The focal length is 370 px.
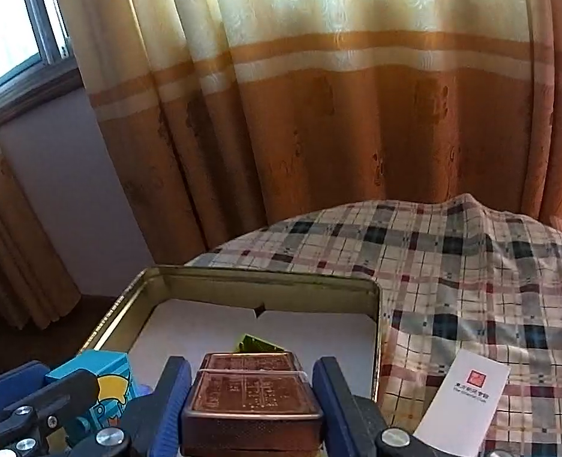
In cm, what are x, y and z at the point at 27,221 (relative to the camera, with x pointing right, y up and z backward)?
(-85.5, 4.9, -103.9)

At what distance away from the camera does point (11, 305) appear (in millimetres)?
1111

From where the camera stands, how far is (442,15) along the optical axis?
0.477 m

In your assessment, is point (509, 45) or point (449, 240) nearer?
point (449, 240)

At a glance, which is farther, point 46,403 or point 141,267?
point 141,267

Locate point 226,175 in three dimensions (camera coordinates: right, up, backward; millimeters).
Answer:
(-108, 107, -729)

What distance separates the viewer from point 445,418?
175 millimetres

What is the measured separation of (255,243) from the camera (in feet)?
1.276

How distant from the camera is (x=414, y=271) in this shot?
323 mm

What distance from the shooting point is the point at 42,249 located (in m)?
1.099

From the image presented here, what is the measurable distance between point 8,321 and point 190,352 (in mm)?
1376

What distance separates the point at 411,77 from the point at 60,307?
131.3 cm

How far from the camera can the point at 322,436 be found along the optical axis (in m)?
0.091

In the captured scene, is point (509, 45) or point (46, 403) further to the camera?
point (509, 45)

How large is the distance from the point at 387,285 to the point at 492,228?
14.1cm

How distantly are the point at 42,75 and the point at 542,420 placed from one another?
46.61 inches

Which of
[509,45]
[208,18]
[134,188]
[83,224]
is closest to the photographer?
[509,45]

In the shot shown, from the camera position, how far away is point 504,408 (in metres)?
0.191

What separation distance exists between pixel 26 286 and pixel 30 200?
0.307 m

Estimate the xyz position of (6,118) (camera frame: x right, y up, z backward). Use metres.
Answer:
(-0.834, 0.375, -0.876)

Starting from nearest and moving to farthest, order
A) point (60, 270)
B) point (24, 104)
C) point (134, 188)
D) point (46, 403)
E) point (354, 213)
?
point (46, 403), point (354, 213), point (134, 188), point (24, 104), point (60, 270)

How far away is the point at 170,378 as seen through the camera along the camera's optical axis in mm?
99

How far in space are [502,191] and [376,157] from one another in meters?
0.251
